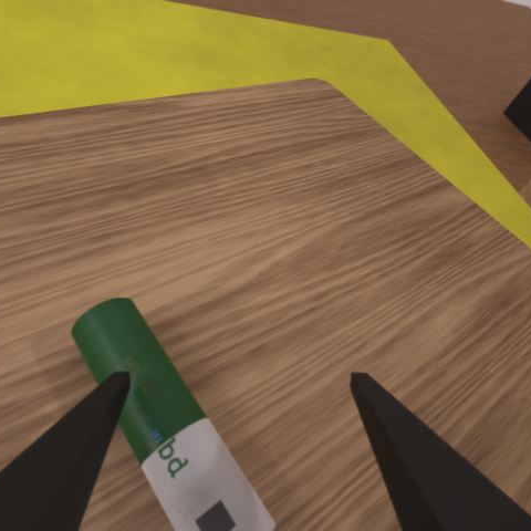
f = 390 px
**how far is the hand from the battery @ (168, 425) at the finger tips
I need it in cm. Just the number.**
1.9

**Pixel (530, 257) is on the left or the right of the end effector?**
right

**How much should the claw move across and up or down to aim at pixel (266, 425)? I need it in cm.**
right 0.7; down 2.6

**Moving forward 19cm along where it's aimed, does the hand stay short of pixel (530, 257)? (yes/no)**
No.

**In this picture, how far from the camera is pixel (266, 425)? I need it in cm. Just the number.**
10.8

